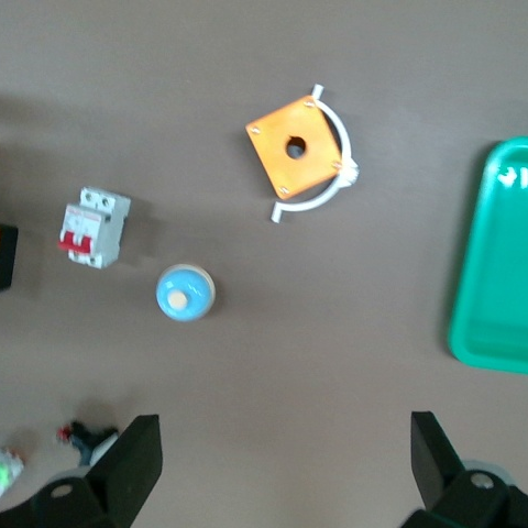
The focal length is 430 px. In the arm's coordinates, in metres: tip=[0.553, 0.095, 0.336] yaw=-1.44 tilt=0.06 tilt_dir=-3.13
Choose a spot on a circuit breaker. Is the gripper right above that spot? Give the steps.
Circuit breaker: pixel (92, 226)
Spot straight below the gripper: (303, 265)
Error right in the image ≈ -0.209 m
Error up in the image ≈ 0.056 m
Image right, in the arm's axes = (cos(yaw), sin(yaw)) = (cos(-1.44), sin(-1.44)) = (0.130, -0.991)
Image up, in the arm's axes = (-sin(yaw), cos(yaw)) = (0.991, 0.130)
Move = error right × image right + error up × image up = -0.209 × (0.130, -0.991) + 0.056 × (0.991, 0.130) = (0.028, 0.214) m
Goal = tip + move = (0.553, 0.095) + (0.028, 0.214) = (0.581, 0.309) m
Distance to move = √(0.028² + 0.214²) = 0.216 m
Lined up (within 0.02 m)? 0.216 ≥ 0.02, so no
